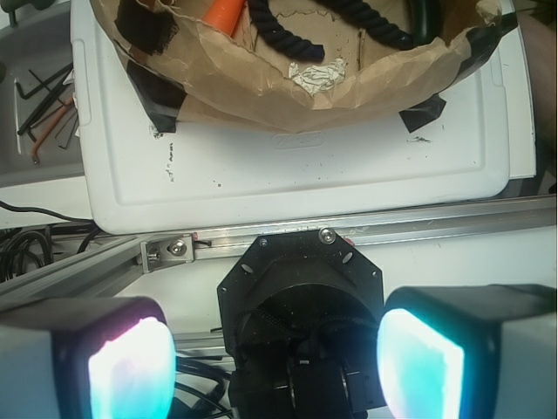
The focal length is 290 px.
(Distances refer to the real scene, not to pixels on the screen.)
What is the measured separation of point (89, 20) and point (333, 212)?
0.307m

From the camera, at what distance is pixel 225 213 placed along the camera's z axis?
27.3 centimetres

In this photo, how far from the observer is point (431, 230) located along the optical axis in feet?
0.918

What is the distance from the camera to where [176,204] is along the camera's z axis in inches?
10.70

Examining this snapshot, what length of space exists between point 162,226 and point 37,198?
5.46 inches

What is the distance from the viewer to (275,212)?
0.899 feet

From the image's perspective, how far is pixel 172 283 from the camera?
27.2 centimetres

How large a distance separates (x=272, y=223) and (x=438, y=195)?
0.546ft

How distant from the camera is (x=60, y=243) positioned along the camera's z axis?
0.909 ft

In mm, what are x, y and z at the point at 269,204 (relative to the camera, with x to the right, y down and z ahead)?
(5, -8, 274)

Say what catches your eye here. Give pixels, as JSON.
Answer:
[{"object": "black octagonal mount", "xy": [301, 298]}]

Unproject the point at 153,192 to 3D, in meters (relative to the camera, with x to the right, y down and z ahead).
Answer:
(-0.106, -0.020, 0.271)

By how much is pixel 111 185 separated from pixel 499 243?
0.396 m

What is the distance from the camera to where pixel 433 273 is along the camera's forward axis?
0.916 ft

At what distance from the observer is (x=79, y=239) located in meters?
0.278
